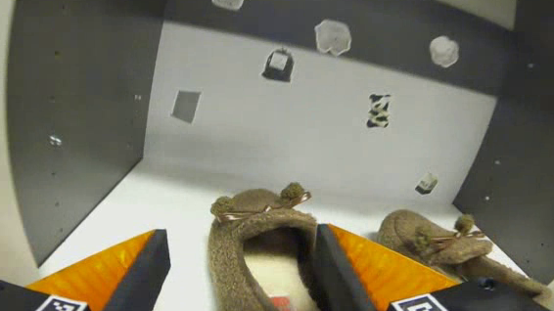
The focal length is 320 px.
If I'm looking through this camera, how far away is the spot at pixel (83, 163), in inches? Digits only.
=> 8.4
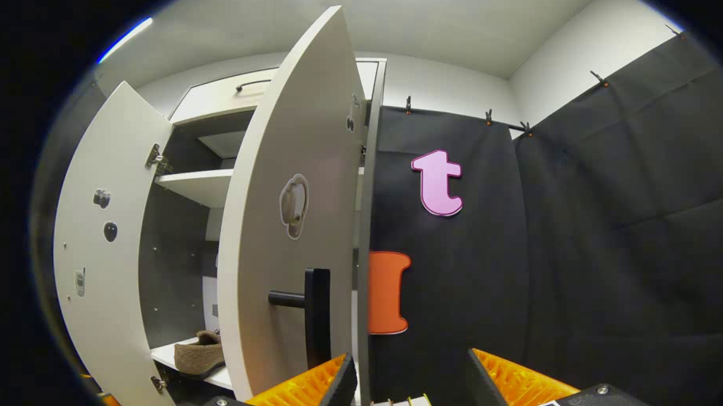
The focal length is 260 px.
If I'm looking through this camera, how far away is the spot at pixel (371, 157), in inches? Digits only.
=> 14.8
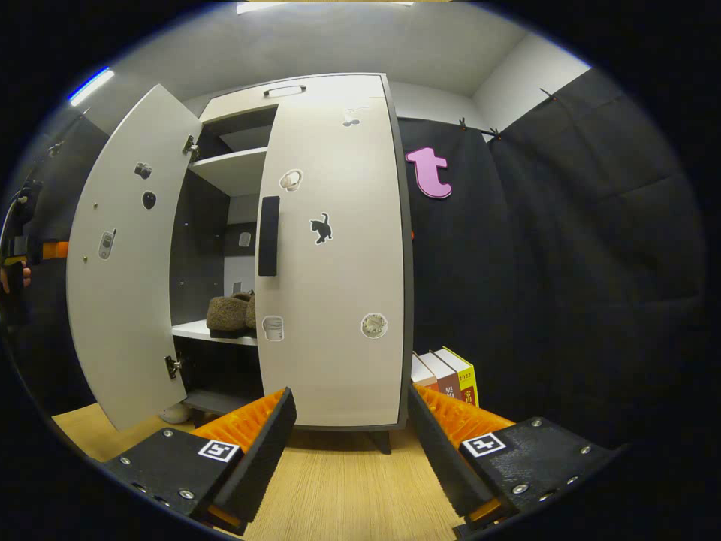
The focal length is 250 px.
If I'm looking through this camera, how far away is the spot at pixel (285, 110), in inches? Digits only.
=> 16.5
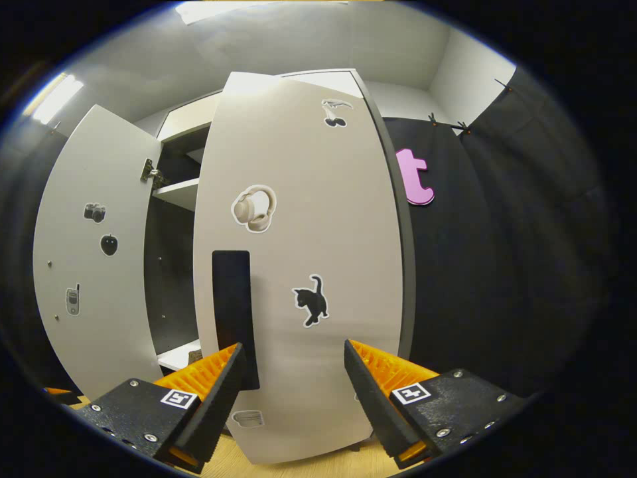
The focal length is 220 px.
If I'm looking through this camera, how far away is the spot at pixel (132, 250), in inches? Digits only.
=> 12.1
